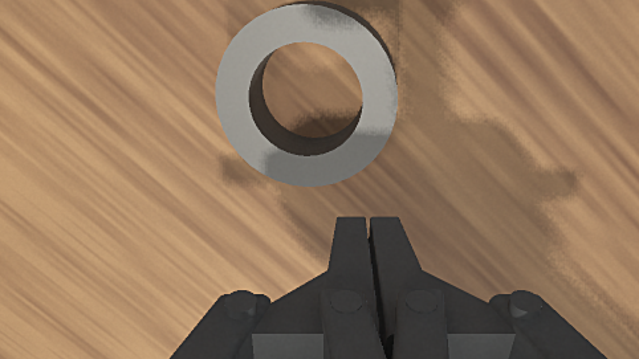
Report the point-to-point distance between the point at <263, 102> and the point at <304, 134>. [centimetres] About 1.7 centimeters.
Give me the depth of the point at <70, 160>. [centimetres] About 18.8 centimeters.
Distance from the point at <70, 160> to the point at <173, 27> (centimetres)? About 6.0 centimeters.
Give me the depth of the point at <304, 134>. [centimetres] About 17.5 centimeters.
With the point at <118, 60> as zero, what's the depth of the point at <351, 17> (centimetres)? About -3.1 centimeters.
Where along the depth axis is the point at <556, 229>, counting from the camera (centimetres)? About 17.7 centimeters.
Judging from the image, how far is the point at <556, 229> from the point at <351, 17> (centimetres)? About 9.7 centimeters.
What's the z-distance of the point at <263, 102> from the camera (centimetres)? About 17.0 centimeters.
